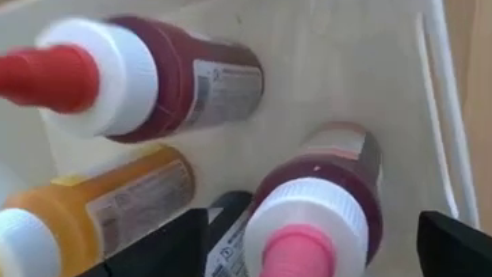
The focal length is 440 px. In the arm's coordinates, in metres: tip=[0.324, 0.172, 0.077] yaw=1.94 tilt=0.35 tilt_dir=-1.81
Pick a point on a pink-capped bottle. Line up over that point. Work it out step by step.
Pink-capped bottle: at (306, 230)
Where the gripper would land: (311, 228)
Offset right in the picture: about 0.003 m
Offset up in the picture: about 0.006 m
Picture right, in the arm's axes = (cos(yaw), sin(yaw)) = (cos(1.94), sin(1.94)) = (-0.361, 0.933)
Picture up, in the arm's axes = (-sin(yaw), cos(yaw)) = (-0.933, -0.361)
Move = offset right * picture right + offset up * picture up = 0.003 * (-0.361, 0.933) + 0.006 * (-0.933, -0.361) = (-0.007, 0.001) m
New position = tip + move = (0.324, 0.172) + (-0.007, 0.001) = (0.317, 0.173) m
Length of the move = sqrt((-0.007)^2 + 0.001^2) = 0.007 m
Lined up before moving (within 0.02 m)? 0.007 < 0.02, so yes
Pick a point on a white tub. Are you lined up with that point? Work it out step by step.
White tub: at (377, 26)
Where the gripper would land: (311, 228)
Offset right in the picture: about 0.010 m
Offset up in the picture: about 0.058 m
Picture right, in the arm's axes = (cos(yaw), sin(yaw)) = (cos(1.94), sin(1.94)) = (-0.361, 0.933)
Picture up, in the arm's axes = (-sin(yaw), cos(yaw)) = (-0.933, -0.361)
Move = offset right * picture right + offset up * picture up = 0.010 * (-0.361, 0.933) + 0.058 * (-0.933, -0.361) = (-0.058, -0.012) m
New position = tip + move = (0.324, 0.172) + (-0.058, -0.012) = (0.266, 0.160) m
Length of the move = sqrt((-0.058)^2 + (-0.012)^2) = 0.059 m
Lined up (within 0.02 m)? 0.059 >= 0.02, so no
